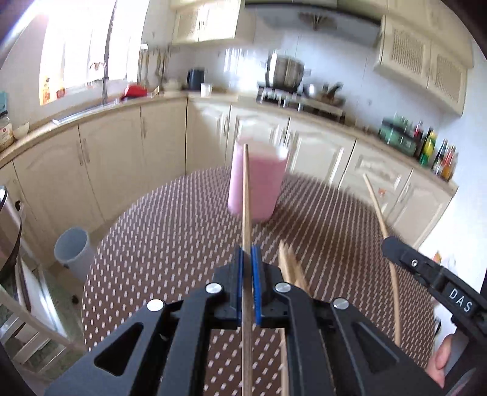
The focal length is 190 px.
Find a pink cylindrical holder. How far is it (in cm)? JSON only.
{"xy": [268, 160], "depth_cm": 25.0}
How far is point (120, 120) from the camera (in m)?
0.85
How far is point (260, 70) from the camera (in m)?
1.46
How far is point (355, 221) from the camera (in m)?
0.34
